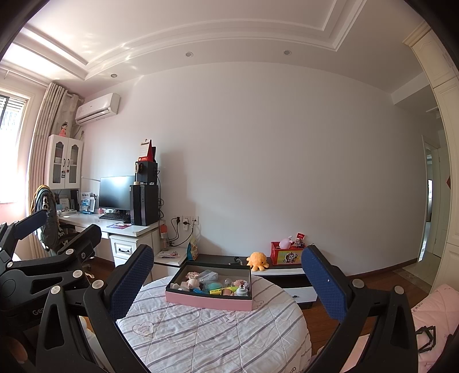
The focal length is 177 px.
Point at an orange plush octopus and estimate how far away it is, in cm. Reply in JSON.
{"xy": [257, 260], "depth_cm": 139.3}
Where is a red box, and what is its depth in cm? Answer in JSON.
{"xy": [285, 253], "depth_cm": 145.4}
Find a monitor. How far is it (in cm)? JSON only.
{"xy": [116, 191], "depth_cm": 164.0}
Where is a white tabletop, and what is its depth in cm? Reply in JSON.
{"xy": [126, 227], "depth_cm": 133.0}
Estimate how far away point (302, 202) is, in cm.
163.6
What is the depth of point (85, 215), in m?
1.657
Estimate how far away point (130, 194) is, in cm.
141.8
